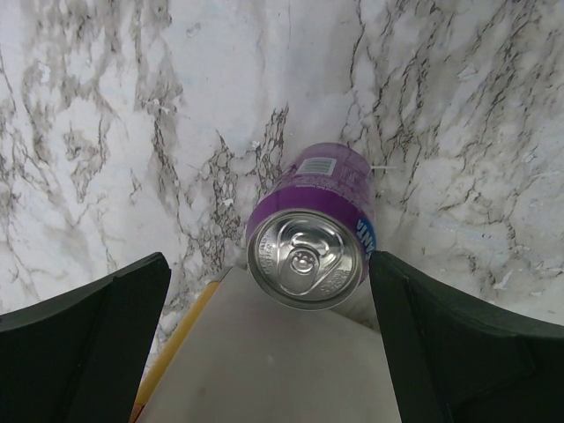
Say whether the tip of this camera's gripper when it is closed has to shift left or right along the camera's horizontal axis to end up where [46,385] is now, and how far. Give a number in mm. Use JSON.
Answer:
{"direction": "left", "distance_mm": 44}

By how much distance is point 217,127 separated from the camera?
262mm

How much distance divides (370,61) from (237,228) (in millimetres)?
164

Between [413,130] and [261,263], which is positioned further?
[413,130]

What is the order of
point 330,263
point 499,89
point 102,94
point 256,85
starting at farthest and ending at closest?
point 102,94
point 256,85
point 499,89
point 330,263

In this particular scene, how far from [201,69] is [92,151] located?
12.8 cm

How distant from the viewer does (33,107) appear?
0.29m

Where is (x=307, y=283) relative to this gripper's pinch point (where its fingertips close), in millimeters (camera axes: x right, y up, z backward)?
(18, -13, -14)

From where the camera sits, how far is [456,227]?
0.828 feet

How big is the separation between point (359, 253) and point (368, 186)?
64 millimetres

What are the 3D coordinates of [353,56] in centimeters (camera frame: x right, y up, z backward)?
(4.4, 10.3, -22.2)

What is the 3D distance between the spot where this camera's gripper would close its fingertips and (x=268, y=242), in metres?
0.01

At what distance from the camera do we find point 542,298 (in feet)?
0.85

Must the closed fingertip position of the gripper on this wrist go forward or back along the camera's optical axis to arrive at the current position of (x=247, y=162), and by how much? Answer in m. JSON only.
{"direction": "forward", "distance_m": 0.120}

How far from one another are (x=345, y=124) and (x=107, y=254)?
263mm

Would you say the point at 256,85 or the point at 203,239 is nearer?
the point at 256,85

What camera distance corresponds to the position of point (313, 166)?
184mm

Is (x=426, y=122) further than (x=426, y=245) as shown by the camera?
No

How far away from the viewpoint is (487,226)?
0.808 feet

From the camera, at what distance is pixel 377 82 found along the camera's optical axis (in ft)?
0.74

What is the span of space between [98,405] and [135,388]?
2.3 cm

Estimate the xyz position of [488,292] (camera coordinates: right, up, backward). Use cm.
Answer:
(15.9, -5.9, -26.7)

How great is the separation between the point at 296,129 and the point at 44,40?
20.9cm

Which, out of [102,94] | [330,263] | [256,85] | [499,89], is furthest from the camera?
[102,94]

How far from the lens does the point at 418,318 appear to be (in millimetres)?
97

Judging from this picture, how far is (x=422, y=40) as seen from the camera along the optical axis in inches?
8.25

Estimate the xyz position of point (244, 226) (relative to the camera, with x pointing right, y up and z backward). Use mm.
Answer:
(-34, -8, -293)
